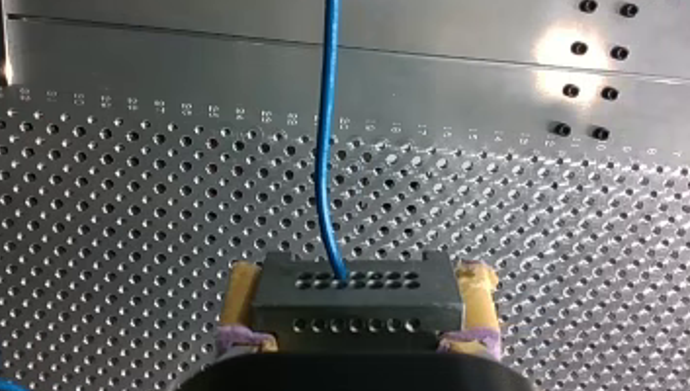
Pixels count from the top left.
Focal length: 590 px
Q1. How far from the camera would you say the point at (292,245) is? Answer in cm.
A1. Estimated at 48.0 cm.

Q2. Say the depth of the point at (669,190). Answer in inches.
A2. Maybe 18.3 in.

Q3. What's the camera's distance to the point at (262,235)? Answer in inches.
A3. Roughly 18.8 in from the viewpoint.

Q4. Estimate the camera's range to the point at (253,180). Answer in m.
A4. 0.465 m.

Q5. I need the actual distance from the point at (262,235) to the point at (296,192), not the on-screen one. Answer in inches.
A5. Somewhere around 1.8 in.

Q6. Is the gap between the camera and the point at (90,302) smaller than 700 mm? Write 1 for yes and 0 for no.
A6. 1

